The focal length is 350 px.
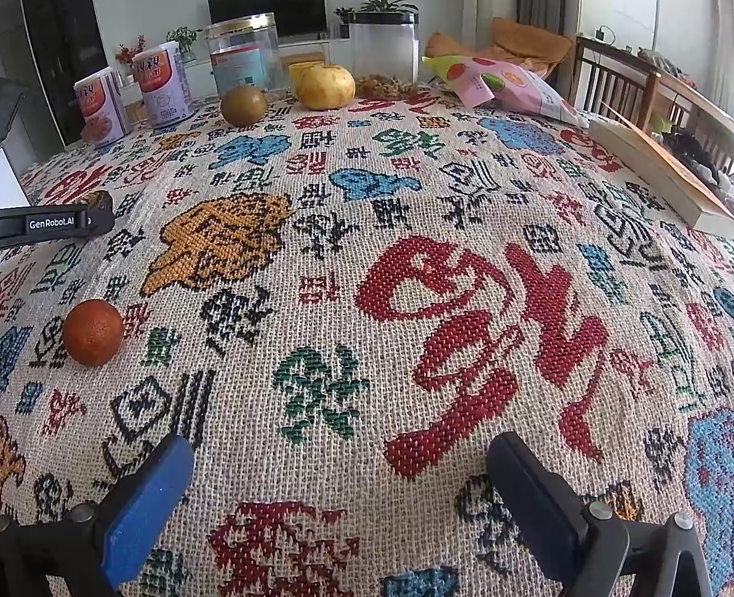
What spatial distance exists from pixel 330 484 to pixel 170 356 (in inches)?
3.49

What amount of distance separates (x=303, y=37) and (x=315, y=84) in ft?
8.28

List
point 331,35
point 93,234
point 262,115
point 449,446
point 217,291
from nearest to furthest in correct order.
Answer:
point 449,446, point 217,291, point 93,234, point 262,115, point 331,35

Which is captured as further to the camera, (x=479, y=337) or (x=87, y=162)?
(x=87, y=162)

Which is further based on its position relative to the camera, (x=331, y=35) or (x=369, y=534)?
(x=331, y=35)

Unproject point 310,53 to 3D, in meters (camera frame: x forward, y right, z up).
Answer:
(2.093, -0.363, 1.821)

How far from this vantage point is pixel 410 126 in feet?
1.01

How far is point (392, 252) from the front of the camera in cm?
17.7

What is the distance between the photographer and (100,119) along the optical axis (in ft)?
1.12

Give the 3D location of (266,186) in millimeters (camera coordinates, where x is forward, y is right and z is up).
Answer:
(224, -67, 78)

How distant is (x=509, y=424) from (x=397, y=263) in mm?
93

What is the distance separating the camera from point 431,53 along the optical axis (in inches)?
61.30

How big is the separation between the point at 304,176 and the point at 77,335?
0.18m

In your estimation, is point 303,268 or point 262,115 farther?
point 262,115

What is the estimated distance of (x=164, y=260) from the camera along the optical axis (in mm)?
176

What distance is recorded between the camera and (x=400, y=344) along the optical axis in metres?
0.14

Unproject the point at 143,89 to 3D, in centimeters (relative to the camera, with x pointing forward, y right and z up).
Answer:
(32.5, -27.7, 28.4)

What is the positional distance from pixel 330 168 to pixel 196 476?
0.21m

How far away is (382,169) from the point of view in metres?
0.24

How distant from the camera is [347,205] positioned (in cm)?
19.3

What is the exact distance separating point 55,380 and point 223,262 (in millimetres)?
112

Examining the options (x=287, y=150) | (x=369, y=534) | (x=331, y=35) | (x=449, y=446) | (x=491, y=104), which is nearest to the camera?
(x=369, y=534)

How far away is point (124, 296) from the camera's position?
0.16m
